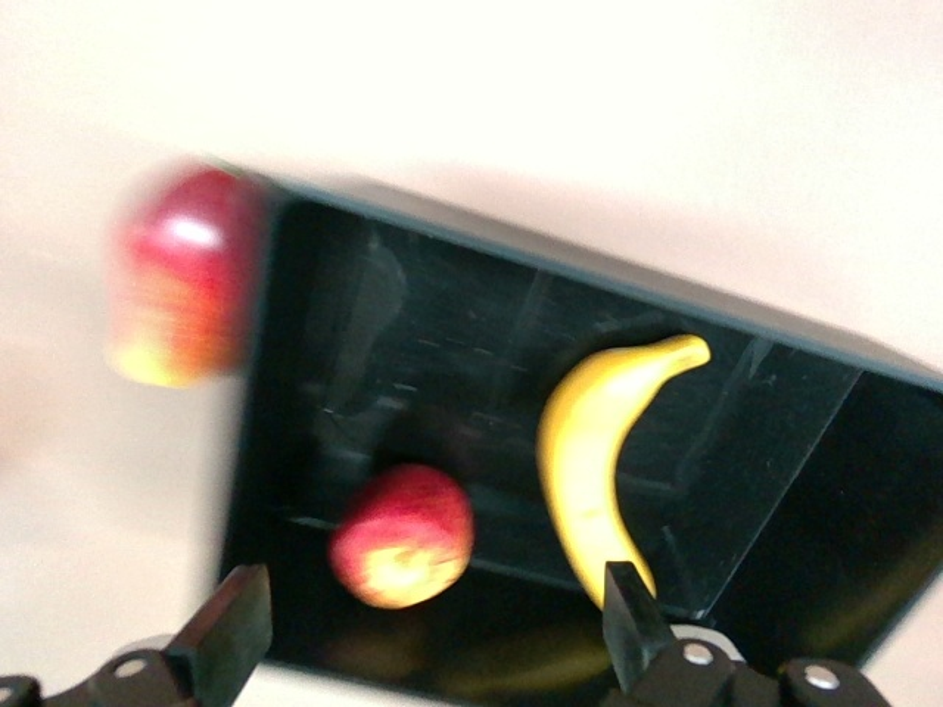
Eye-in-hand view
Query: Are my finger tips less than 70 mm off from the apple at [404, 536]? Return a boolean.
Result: false
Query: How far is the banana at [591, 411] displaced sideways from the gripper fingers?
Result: right: 7.1 cm
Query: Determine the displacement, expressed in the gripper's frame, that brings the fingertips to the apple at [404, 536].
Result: left: 2.8 cm; down: 4.3 cm; forward: 13.3 cm
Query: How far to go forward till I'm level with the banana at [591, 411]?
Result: ~14.1 cm
